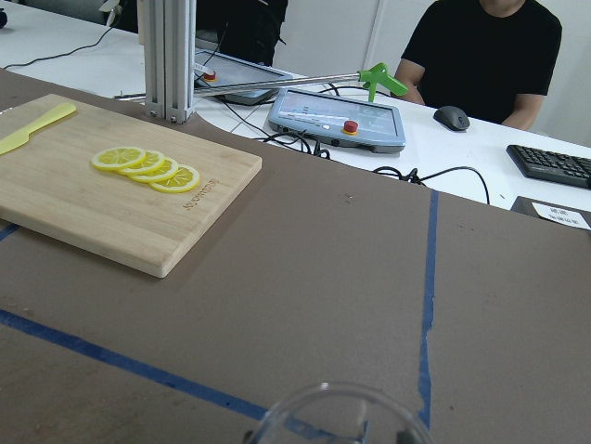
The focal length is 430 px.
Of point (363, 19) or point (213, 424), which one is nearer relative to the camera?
point (213, 424)

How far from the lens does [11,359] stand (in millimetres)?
299

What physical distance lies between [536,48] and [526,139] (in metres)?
0.442

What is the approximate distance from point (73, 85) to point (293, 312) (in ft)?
2.726

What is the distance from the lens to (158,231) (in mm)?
408

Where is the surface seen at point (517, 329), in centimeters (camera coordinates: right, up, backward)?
(21.0, -10.1, -40.5)

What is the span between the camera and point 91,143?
51.9 cm

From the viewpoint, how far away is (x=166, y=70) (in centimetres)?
58.6

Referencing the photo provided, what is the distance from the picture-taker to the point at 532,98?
1397mm

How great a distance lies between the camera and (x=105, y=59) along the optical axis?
110.0cm

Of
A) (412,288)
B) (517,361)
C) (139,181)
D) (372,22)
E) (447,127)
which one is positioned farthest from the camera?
(372,22)

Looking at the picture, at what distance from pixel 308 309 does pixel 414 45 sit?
139.5cm

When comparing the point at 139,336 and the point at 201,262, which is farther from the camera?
the point at 201,262

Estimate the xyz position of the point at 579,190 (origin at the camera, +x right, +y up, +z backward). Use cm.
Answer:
(60.9, 6.7, -91.7)

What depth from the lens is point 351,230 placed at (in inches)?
19.33

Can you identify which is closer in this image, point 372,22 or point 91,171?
point 91,171

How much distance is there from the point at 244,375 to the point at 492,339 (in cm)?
22.8

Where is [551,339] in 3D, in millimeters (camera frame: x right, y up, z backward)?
(241, -111, -403)

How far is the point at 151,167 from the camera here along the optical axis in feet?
1.555

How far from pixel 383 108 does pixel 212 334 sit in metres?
0.844

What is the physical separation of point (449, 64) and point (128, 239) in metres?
1.378

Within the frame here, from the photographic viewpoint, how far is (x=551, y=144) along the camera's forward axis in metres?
1.117

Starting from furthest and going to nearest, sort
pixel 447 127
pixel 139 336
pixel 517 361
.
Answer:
pixel 447 127
pixel 517 361
pixel 139 336
